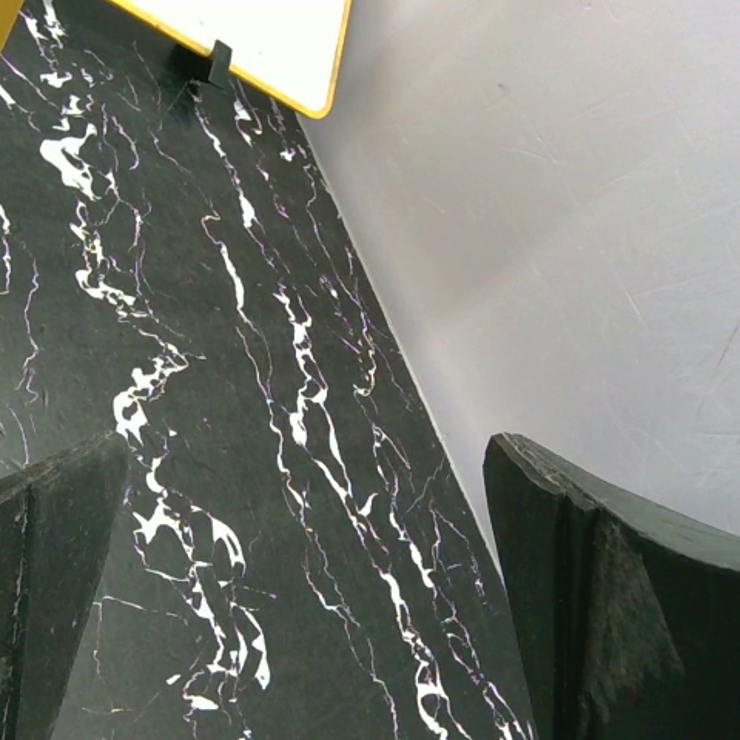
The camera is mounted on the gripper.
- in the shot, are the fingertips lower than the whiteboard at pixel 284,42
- Yes
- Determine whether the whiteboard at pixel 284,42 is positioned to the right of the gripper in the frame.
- No
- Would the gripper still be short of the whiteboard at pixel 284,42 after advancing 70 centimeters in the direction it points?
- No
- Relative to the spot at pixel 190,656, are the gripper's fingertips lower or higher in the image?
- Higher
